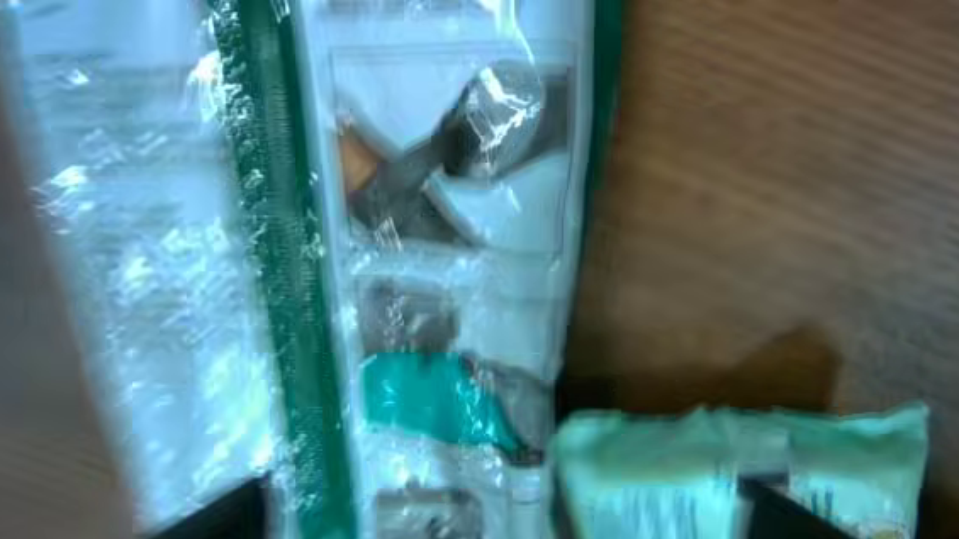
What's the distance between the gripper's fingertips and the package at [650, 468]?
about 4.6 centimetres
